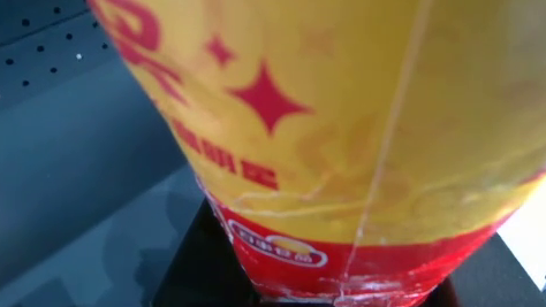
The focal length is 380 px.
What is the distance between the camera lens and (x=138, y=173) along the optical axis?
0.294m

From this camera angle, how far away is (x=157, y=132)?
31.8 cm

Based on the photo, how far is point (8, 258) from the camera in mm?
254

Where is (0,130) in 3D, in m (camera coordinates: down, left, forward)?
(-0.019, 0.217, 0.311)

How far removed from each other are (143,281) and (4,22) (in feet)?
0.735

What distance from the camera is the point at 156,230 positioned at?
0.269 m

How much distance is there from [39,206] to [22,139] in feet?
0.218

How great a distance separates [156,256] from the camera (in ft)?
0.852

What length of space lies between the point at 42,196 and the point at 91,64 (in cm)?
13.6

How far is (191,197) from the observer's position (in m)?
0.285

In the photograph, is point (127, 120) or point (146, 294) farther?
point (127, 120)

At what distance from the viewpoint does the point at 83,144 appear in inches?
12.11

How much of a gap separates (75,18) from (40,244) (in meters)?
0.189

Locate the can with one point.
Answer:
(368, 106)

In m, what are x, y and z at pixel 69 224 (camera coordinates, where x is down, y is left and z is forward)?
(0.049, 0.141, 0.269)

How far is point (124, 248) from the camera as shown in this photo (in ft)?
0.857

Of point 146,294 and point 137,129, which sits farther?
point 137,129
